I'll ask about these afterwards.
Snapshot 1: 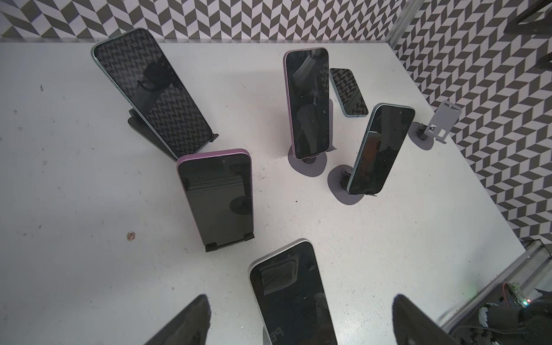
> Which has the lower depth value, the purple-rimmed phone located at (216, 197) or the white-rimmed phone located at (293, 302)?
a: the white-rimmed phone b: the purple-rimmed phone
a
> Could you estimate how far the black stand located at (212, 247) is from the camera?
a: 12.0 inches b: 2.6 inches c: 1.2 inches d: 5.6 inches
a
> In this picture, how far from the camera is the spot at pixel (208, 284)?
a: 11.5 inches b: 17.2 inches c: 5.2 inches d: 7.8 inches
a
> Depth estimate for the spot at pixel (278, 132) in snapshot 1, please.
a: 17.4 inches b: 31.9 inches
a
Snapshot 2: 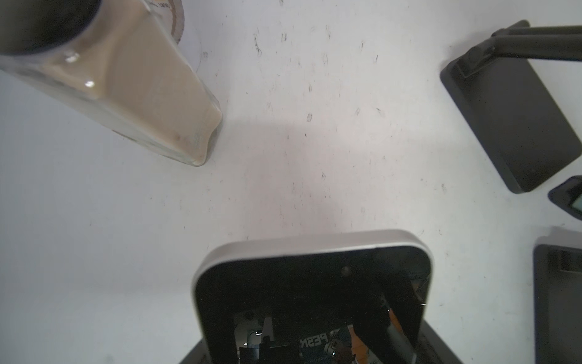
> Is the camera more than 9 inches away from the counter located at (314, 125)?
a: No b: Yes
a
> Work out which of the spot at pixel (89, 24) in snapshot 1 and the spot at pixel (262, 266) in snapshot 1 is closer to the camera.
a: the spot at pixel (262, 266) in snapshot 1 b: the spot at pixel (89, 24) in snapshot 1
a
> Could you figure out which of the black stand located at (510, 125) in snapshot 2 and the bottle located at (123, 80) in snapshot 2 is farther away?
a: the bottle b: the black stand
b
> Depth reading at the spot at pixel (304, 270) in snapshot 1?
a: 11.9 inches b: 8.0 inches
b
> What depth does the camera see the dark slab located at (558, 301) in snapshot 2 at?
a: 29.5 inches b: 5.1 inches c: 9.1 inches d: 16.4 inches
b
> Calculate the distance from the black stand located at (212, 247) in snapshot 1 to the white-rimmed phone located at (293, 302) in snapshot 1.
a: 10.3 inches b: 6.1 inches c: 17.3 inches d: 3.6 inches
b
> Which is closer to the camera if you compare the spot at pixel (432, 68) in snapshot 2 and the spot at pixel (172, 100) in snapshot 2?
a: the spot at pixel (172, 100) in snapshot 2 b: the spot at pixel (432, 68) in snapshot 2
a
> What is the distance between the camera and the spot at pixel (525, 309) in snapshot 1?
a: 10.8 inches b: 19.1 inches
a
